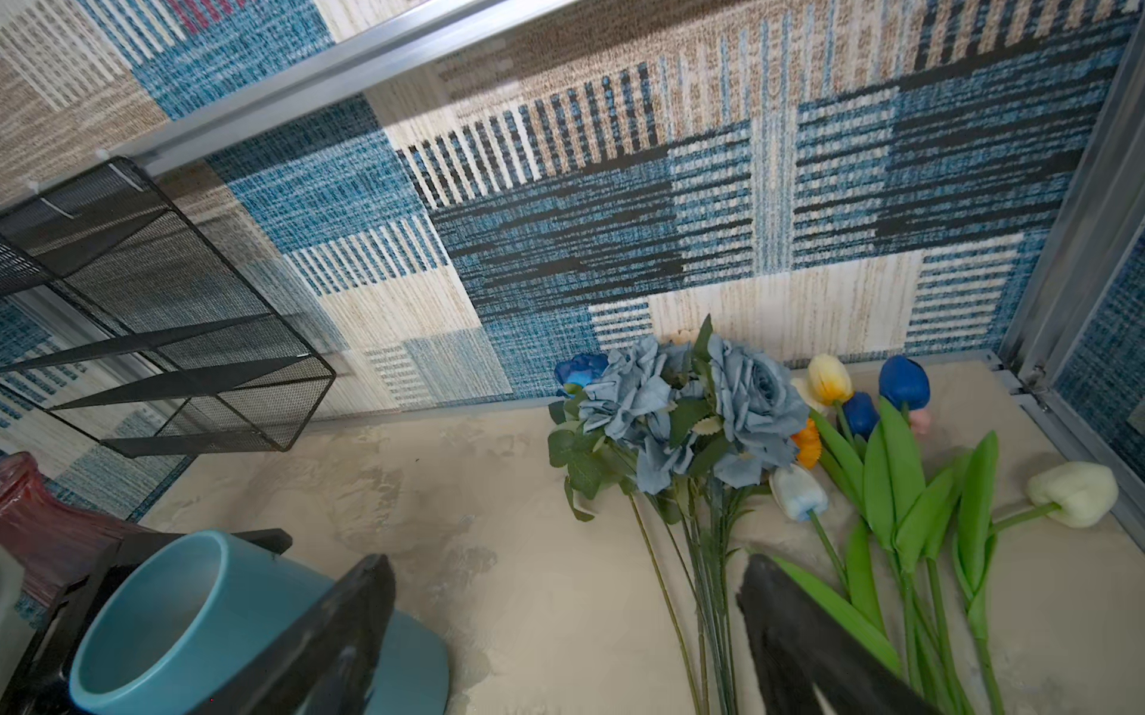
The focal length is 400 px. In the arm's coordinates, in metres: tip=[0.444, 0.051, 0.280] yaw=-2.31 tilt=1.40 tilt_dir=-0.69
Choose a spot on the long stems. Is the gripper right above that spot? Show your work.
Long stems: at (699, 588)
Spot straight below the gripper: below the image
Offset right in the image ≈ 0.033 m
Offset up in the image ≈ 0.105 m
Image right, in the arm's axes = (cos(yaw), sin(yaw)) = (cos(-2.31), sin(-2.31)) = (-0.674, -0.739)
Image up, in the arm's axes = (-sin(yaw), cos(yaw)) = (0.739, -0.674)
Move = offset right * image right + offset up * image up = 0.033 * (-0.674, -0.739) + 0.105 * (0.739, -0.674) = (0.055, -0.095) m
Target = tip + move = (0.444, 0.051) + (0.055, -0.095) = (0.499, -0.044) m
Length of the move = sqrt(0.055^2 + (-0.095)^2) = 0.110 m
Lined up (within 0.02 m)? 0.110 >= 0.02, so no
